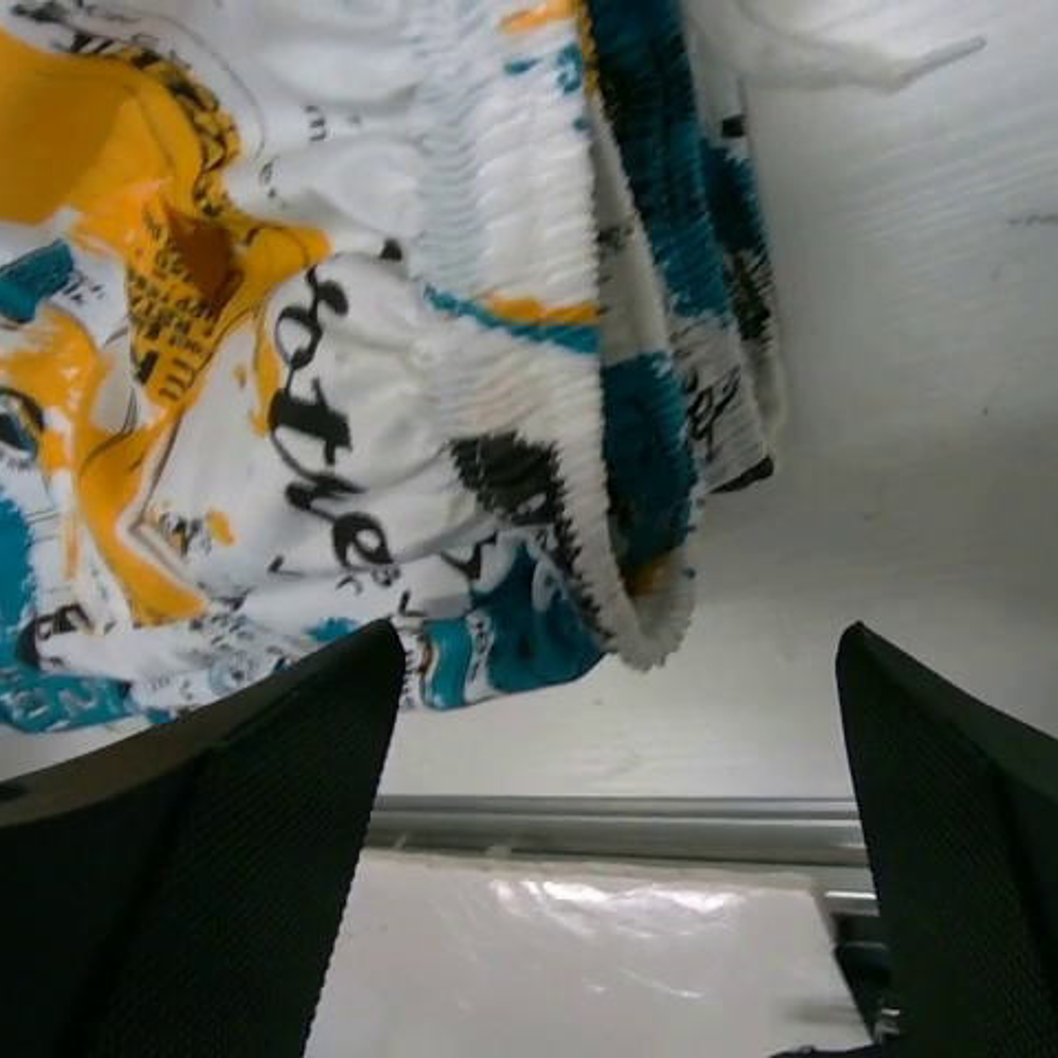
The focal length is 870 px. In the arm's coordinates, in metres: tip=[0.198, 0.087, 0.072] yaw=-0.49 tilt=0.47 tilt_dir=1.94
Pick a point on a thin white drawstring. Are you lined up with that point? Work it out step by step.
Thin white drawstring: pixel (768, 54)
Spot straight below the gripper: (726, 470)
Offset right in the image ≈ 0.004 m
Offset up in the image ≈ 0.085 m
Image right, in the arm's axes = (cos(yaw), sin(yaw)) = (cos(-0.49), sin(-0.49)) = (0.882, -0.471)
Image up, in the arm's axes = (-sin(yaw), cos(yaw)) = (0.471, 0.882)
Move = offset right × image right + offset up × image up = 0.004 × (0.882, -0.471) + 0.085 × (0.471, 0.882) = (0.044, 0.073) m
Goal = tip + move = (0.198, 0.087) + (0.044, 0.073) = (0.242, 0.160) m
Length of the move = √(0.044² + 0.073²) = 0.085 m
Lined up (within 0.02 m)? 0.085 ≥ 0.02, so no
